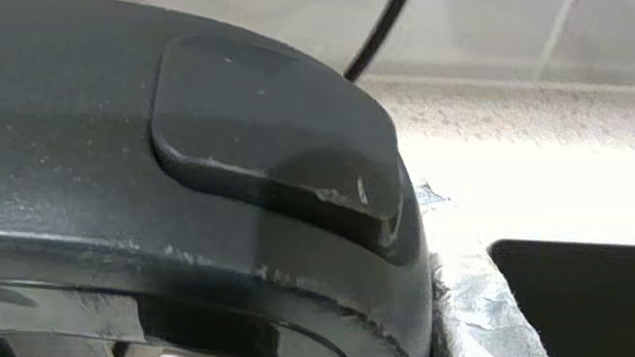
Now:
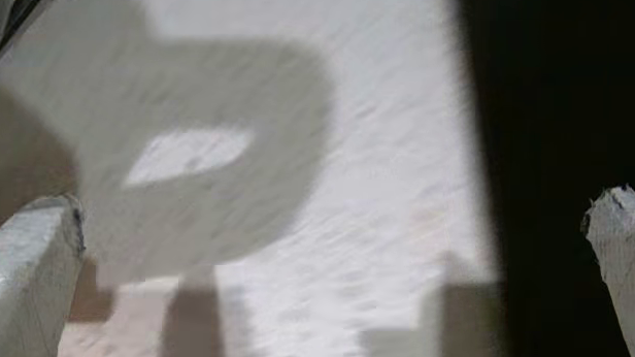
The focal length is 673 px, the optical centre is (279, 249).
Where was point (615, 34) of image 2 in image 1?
[624, 326]
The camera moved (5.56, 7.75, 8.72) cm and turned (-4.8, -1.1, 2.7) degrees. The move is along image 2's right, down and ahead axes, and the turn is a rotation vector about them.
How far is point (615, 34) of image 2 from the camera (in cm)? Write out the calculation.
Same point in image 1: (624, 326)
Lens distortion: small
Without the rotation = (624, 326) rotated by (4.8, 1.1, -2.7) degrees = (641, 253)
Parallax in y = 253 - 34 = 219 px
Pixels from centre = 253 - 249 = 4 px
Depth = (focal length * move down - pixels from centre * move ahead) / parallax = (673 * 7.75 - 4 * 8.72) / 219 = (5215.75 - 34.88) / 219 = 5180.87 / 219 = 23.7 cm
